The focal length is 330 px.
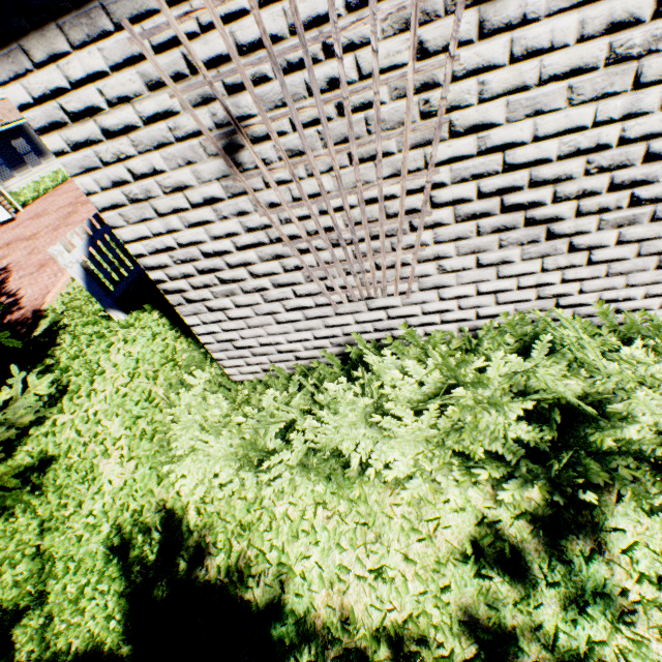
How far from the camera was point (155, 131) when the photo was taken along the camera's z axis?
1.78 metres

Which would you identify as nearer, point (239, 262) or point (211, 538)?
point (239, 262)

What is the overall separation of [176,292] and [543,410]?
275cm

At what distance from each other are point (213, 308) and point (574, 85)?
2534 millimetres

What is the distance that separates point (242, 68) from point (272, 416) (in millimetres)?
2297

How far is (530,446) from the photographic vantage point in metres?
2.17

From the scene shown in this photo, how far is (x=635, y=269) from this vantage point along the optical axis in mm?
2051

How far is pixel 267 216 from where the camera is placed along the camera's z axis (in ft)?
6.67

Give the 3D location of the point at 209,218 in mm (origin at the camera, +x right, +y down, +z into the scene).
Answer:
(-777, -717, 2115)

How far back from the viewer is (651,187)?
172 cm

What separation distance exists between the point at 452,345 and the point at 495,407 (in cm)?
55

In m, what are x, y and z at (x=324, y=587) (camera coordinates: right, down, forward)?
(-0.05, 2.01, 2.60)

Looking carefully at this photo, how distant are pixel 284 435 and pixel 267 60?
2.52m

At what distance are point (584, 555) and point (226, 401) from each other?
2.87 meters

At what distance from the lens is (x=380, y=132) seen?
1.65 metres

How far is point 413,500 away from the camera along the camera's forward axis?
2.20m

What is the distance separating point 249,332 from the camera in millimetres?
2836

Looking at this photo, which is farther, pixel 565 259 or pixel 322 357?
pixel 322 357

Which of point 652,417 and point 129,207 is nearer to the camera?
point 652,417

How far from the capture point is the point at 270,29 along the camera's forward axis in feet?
4.73

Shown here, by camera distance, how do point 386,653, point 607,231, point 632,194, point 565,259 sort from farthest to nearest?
1. point 386,653
2. point 565,259
3. point 607,231
4. point 632,194

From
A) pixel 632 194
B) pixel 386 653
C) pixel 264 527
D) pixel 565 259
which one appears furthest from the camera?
pixel 264 527

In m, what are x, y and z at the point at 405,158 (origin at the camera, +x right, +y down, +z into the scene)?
(0.39, -0.90, 1.72)
